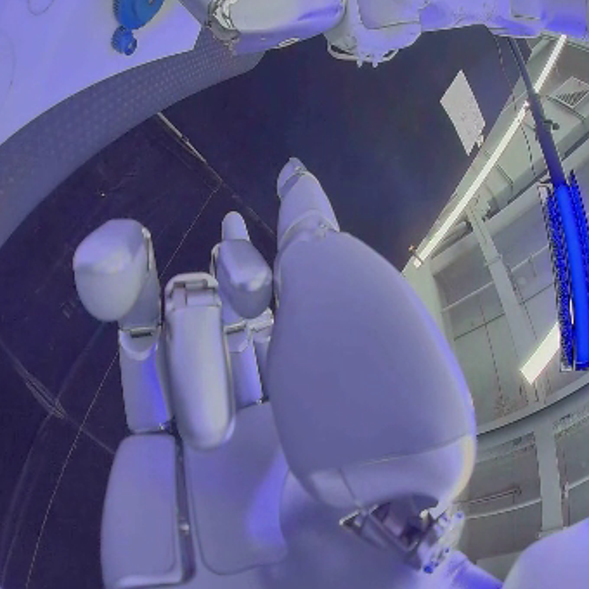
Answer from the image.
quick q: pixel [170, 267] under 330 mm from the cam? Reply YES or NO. NO
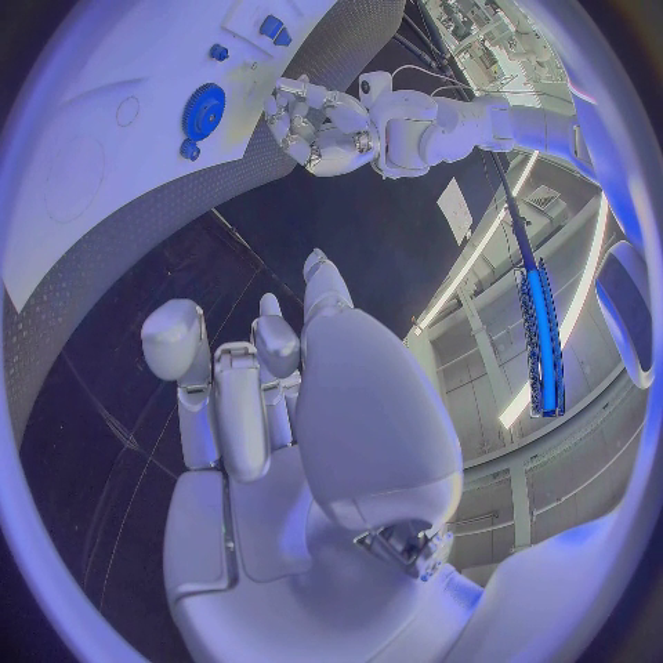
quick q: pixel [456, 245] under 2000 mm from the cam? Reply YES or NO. YES
